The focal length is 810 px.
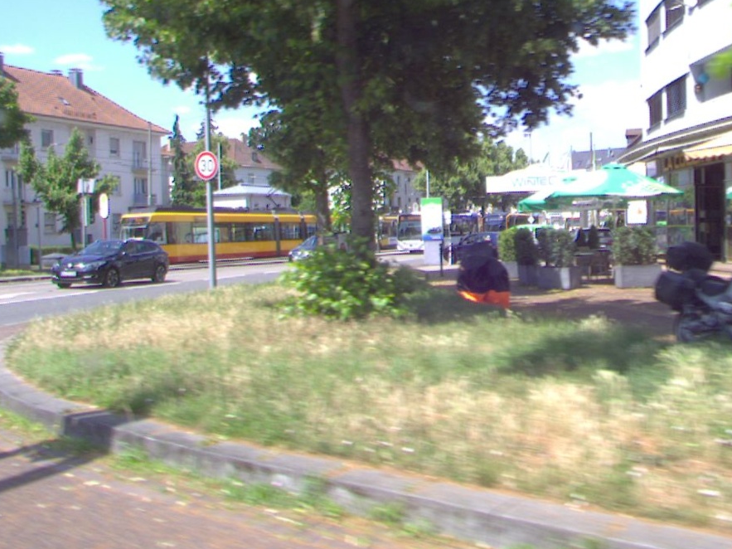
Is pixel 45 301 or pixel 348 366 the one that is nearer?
pixel 348 366

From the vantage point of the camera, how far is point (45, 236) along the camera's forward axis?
206 feet

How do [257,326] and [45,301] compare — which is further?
[45,301]

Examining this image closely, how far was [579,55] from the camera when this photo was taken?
9747 mm

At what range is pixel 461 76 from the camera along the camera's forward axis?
1099 centimetres

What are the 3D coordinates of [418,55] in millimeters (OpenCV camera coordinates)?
(643, -2542, 9763)

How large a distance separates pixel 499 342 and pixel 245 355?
2.37 meters

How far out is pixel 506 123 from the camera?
12.4 meters

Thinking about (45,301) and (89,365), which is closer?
(89,365)

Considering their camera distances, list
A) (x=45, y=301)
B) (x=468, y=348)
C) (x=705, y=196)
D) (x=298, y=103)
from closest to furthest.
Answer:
(x=468, y=348) → (x=298, y=103) → (x=45, y=301) → (x=705, y=196)

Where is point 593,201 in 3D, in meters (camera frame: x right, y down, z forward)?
(5.98, -1.81, 20.70)

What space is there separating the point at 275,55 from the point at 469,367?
6.05m

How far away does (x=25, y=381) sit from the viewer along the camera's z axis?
7268 mm

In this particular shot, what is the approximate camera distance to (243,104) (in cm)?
1136

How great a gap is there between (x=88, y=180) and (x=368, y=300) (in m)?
35.0

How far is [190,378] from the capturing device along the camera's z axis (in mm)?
6219

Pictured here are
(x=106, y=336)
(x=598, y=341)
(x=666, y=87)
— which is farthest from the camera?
(x=666, y=87)

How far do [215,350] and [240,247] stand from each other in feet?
153

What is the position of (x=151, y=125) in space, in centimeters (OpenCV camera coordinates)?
(-1612, -1107, 6558)

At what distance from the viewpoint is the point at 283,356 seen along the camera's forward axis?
750cm

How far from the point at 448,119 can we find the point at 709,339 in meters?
6.13

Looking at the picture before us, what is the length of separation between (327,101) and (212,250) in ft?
137

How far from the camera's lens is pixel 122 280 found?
27.5 m
